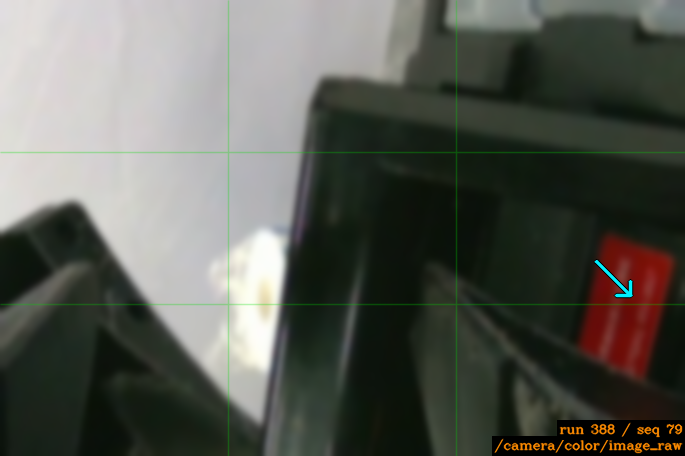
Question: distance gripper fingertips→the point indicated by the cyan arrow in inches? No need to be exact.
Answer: Around 3 inches, I'd say.

